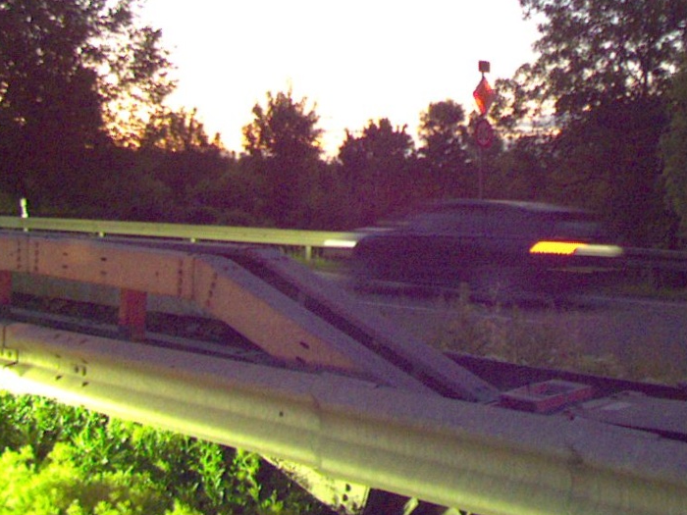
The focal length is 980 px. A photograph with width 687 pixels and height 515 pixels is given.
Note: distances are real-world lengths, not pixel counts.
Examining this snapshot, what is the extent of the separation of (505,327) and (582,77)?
22.9 m

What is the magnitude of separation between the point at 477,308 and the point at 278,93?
29.4m

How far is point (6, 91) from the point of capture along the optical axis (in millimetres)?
32253

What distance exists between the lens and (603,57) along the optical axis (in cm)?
3449

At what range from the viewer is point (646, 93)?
31.4 m

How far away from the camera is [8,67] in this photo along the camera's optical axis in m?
36.3

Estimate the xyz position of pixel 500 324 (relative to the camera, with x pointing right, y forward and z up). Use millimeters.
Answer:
(1853, 11637, -746)

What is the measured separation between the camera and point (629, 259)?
1227 cm

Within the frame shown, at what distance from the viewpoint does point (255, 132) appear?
41.6 m

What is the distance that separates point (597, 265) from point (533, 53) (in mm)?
23349

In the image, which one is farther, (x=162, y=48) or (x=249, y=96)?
(x=249, y=96)

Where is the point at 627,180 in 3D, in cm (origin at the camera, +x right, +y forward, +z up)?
(930, 3172, 249)

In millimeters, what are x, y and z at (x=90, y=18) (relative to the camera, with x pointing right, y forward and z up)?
(-8681, 33298, 8024)

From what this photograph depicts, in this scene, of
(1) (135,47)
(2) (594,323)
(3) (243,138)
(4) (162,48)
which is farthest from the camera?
(3) (243,138)

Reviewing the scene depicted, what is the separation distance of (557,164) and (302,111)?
12495mm

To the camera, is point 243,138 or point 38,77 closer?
point 38,77

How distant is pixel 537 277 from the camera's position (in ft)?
43.3

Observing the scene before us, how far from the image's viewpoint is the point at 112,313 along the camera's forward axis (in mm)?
9169

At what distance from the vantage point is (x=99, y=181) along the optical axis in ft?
125

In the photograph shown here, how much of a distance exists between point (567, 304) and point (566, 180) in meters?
24.3

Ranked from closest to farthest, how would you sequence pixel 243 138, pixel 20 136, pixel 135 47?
pixel 20 136 → pixel 135 47 → pixel 243 138

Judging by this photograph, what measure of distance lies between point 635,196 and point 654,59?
15.6 feet

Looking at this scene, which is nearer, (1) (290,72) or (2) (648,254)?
(2) (648,254)
